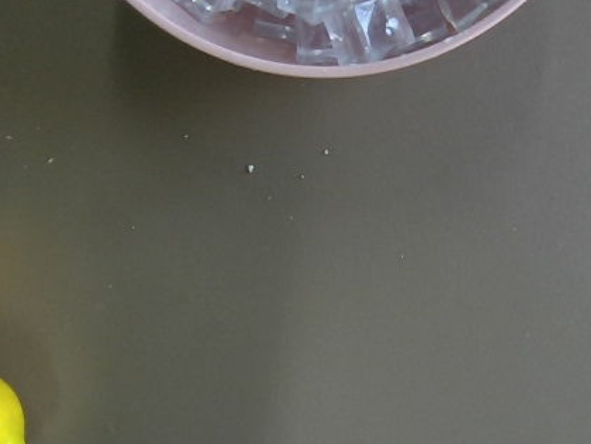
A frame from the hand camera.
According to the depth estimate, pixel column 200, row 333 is 330 mm from the camera.
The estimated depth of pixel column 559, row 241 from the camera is 305 mm.
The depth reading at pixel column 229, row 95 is 322 mm.
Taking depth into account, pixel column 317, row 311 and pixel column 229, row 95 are 114 mm apart.
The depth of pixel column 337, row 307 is 321 mm.
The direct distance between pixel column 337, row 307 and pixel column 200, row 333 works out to 70 mm.
